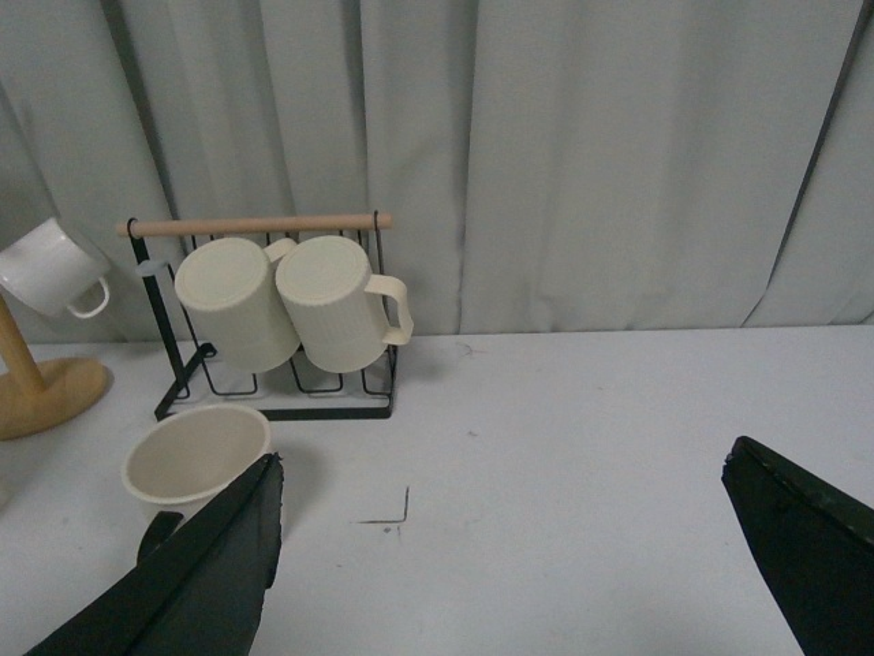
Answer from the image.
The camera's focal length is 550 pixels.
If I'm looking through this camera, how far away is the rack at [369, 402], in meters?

0.530

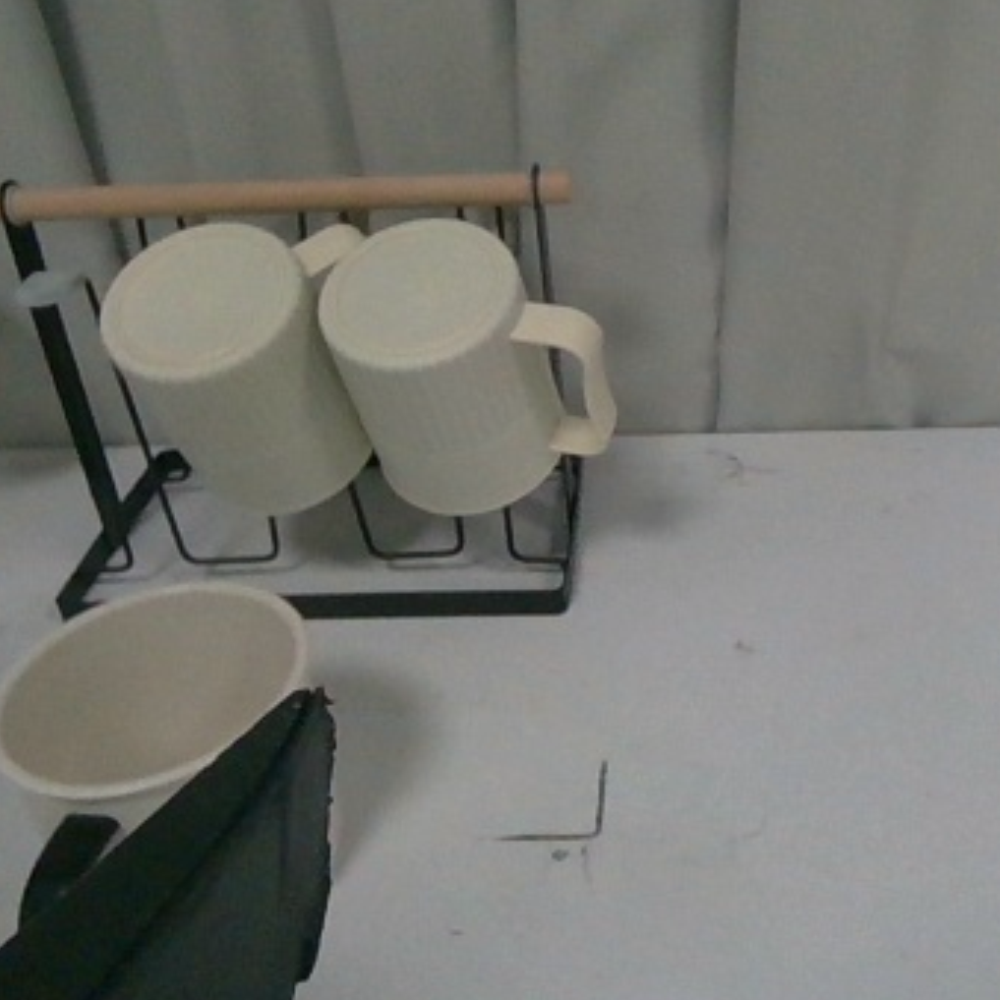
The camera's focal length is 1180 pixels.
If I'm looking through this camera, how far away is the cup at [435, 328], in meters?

0.417

